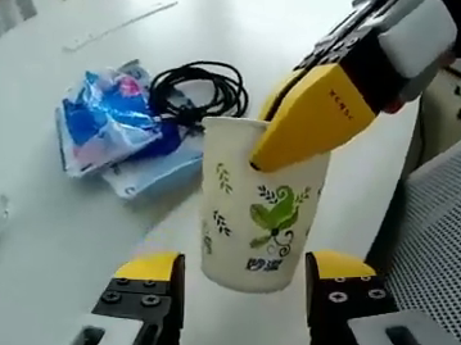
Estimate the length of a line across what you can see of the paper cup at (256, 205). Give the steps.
Real size ≈ 5.3 cm
Edges: (202, 204), (316, 207)
Size in the image = √((316 - 202)² + (207 - 204)²) = 114 px
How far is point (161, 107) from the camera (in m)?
0.274
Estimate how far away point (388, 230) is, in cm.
20.0
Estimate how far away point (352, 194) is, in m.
0.223
